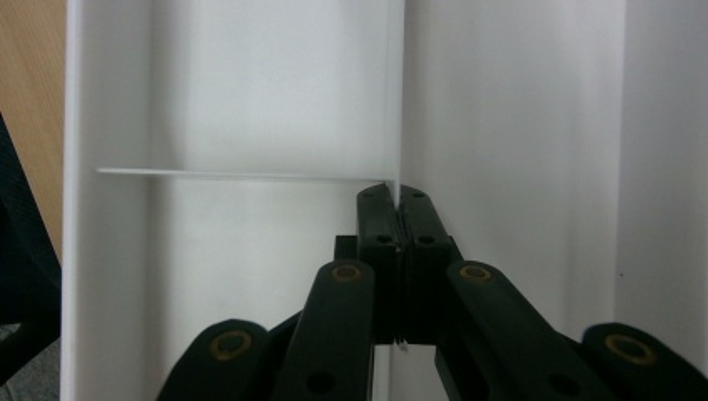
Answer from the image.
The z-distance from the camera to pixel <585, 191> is 16.5 centimeters.
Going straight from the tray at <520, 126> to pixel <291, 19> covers 11.3 centimeters.
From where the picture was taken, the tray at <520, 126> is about 16.4 centimeters away.
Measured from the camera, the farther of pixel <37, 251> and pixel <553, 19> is pixel <37, 251>.
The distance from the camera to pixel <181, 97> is 15.9 centimeters.
